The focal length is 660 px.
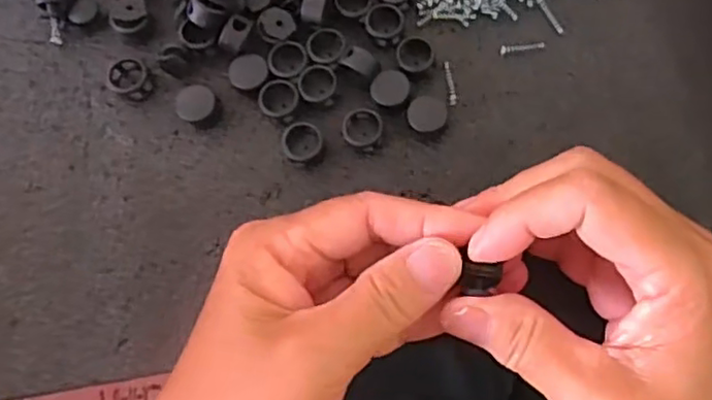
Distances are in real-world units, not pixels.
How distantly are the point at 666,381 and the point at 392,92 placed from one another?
153 mm

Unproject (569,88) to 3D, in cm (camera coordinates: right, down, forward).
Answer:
(9.3, -4.9, 28.0)

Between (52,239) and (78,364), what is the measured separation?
0.177 feet

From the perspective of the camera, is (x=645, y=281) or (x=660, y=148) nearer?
(x=645, y=281)

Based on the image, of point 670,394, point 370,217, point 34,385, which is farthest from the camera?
point 34,385

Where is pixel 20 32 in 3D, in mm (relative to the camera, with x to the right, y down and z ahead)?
(-152, -77, 313)

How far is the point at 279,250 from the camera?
0.717 feet

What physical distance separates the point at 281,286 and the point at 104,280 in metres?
0.100

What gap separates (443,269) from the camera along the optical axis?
21.0 centimetres

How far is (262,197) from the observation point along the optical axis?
283 millimetres

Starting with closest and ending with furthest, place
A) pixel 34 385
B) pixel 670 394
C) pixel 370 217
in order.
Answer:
pixel 670 394, pixel 370 217, pixel 34 385

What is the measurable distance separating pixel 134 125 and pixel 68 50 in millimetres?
51

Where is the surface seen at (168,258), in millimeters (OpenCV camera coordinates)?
(-75, 23, 278)

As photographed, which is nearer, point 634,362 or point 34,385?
point 634,362

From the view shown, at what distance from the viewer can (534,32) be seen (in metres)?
0.286

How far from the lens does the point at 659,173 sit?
0.894 ft

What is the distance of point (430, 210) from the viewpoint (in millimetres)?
219

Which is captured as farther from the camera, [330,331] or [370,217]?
[370,217]

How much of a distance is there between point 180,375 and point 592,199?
138mm

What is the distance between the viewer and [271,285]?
21.4cm

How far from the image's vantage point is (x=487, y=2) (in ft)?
0.943

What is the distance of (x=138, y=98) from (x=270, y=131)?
0.060m

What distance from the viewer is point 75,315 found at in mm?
274
